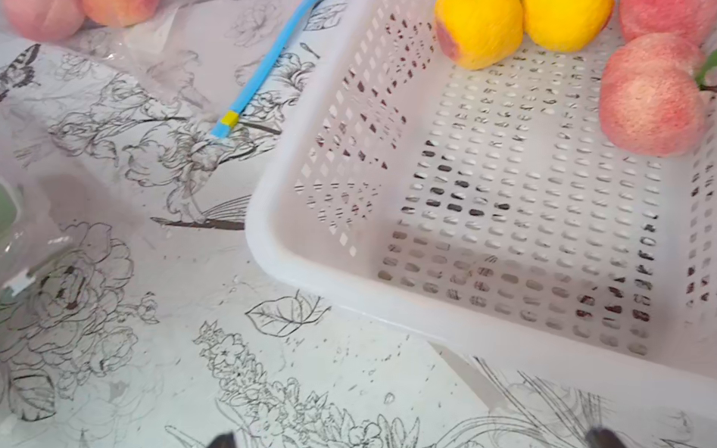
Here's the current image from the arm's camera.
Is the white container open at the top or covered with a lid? Open at the top
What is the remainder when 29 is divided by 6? The remainder when 29 is divided by 6 is 5.
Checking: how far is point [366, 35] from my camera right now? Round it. The distance from the camera to point [366, 35] comes out to 13 inches.
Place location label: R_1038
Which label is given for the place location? R_1038
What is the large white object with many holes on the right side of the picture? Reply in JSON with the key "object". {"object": "basket"}
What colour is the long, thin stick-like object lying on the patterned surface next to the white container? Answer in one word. Blue
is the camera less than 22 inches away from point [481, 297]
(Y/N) Y
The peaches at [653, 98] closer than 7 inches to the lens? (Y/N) N
